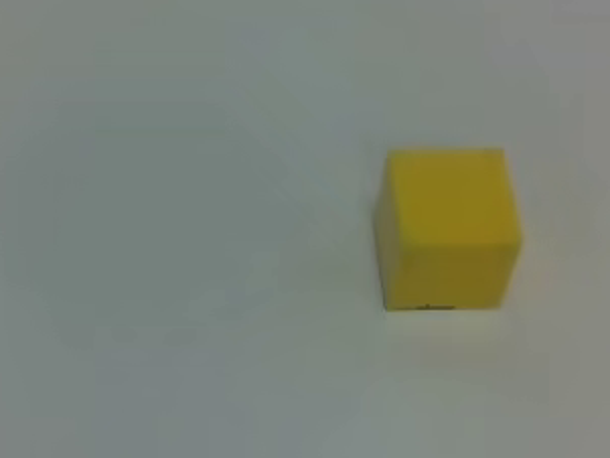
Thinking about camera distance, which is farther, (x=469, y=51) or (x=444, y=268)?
(x=469, y=51)

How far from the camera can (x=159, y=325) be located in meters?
0.403

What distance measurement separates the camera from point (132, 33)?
482 mm

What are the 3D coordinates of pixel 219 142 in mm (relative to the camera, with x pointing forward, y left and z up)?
(452, 31, 32)

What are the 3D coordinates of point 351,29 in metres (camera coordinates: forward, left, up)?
(0.491, -0.018, 0.079)

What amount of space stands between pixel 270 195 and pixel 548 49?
0.132 meters

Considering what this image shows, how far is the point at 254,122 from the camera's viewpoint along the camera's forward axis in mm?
459

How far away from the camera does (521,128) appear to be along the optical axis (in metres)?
0.465

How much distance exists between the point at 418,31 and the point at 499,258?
0.136 meters

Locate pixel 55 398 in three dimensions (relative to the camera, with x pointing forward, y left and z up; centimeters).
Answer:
(38.4, 7.8, -5.3)

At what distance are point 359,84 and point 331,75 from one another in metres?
0.011

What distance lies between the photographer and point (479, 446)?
0.385 meters

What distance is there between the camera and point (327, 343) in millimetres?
403

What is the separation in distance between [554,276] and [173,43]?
0.562ft

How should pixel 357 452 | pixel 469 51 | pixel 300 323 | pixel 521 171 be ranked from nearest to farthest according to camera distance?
pixel 357 452, pixel 300 323, pixel 521 171, pixel 469 51

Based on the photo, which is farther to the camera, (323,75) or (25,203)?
(323,75)

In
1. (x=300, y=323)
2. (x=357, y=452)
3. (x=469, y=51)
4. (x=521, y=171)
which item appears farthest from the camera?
(x=469, y=51)

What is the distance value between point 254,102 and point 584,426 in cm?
16.9

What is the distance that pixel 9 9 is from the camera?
0.486 meters

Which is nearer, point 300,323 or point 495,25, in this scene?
point 300,323

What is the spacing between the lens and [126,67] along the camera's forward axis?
0.471m

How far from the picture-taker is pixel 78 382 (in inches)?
15.26

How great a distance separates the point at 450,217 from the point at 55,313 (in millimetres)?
132
